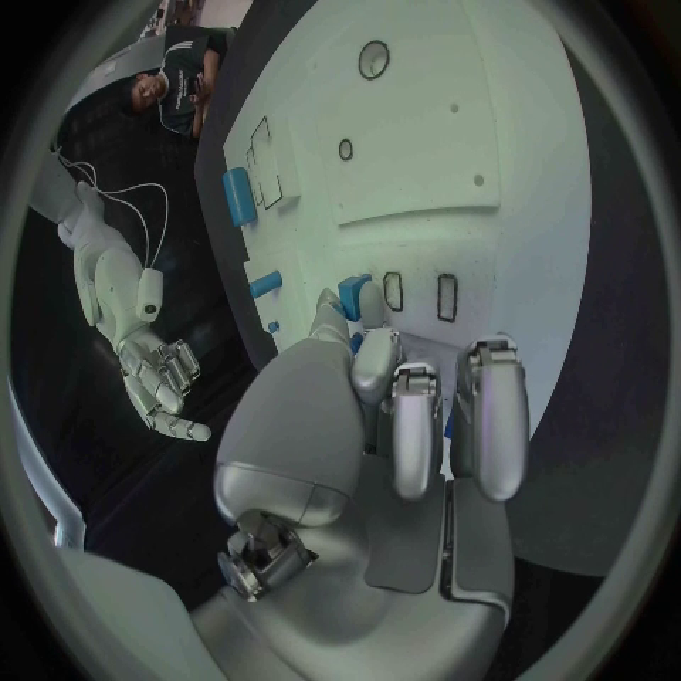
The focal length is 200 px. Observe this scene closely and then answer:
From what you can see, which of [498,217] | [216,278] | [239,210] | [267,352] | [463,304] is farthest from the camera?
[216,278]

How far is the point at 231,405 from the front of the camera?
846 millimetres

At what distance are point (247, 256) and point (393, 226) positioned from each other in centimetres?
27.6

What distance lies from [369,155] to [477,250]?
0.08 meters

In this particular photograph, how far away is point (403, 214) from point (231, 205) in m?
0.21

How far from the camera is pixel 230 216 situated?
29.5 cm

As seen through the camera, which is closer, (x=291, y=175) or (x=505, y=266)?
(x=505, y=266)

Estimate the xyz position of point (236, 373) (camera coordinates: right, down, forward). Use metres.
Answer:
(-0.651, 0.157, 1.044)

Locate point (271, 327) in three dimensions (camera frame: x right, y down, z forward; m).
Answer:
(-0.109, -0.017, 0.275)

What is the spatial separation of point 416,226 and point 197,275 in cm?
108.9

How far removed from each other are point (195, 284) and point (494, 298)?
1143mm

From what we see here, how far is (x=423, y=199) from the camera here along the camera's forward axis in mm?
89

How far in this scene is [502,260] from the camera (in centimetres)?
7.9

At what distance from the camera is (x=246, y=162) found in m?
0.18

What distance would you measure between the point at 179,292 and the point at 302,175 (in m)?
1.01

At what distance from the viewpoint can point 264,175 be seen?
15.0 centimetres

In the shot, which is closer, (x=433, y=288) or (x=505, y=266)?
(x=505, y=266)

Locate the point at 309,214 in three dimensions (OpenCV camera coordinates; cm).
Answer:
(-3.1, -9.1, 15.9)

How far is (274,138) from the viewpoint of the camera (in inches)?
4.85

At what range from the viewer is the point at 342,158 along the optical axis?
108mm

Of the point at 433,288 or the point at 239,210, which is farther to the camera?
the point at 239,210

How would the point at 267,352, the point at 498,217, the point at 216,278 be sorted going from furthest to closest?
the point at 216,278 > the point at 267,352 > the point at 498,217

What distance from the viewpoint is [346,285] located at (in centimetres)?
12.9
